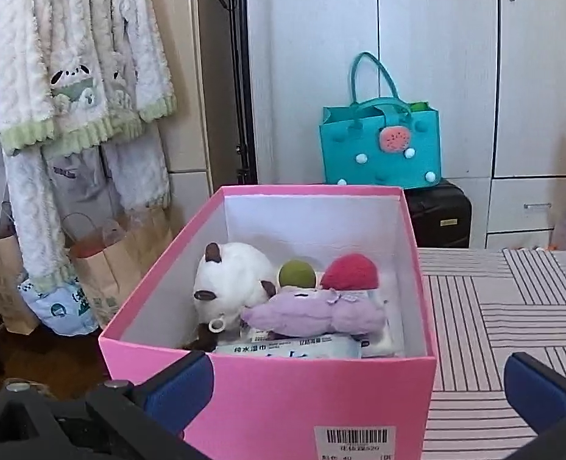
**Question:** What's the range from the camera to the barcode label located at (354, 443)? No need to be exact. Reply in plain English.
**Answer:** The barcode label located at (354, 443) is at a depth of 257 mm.

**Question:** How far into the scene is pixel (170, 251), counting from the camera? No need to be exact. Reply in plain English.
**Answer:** Pixel (170, 251) has a depth from the camera of 374 mm.

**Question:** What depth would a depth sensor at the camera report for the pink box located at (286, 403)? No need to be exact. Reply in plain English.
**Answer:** Measured from the camera, the pink box located at (286, 403) is 249 mm away.

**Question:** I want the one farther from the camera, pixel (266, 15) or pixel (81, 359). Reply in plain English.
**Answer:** In terms of distance to the camera, between pixel (266, 15) and pixel (81, 359) the larger belongs to pixel (81, 359).

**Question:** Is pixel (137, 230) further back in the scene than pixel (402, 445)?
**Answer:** yes

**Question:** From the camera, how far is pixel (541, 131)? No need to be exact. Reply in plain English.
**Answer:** From where the picture was taken, pixel (541, 131) is about 1200 mm away.

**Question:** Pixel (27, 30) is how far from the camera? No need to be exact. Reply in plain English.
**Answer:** The distance from the camera to pixel (27, 30) comes out to 763 mm.

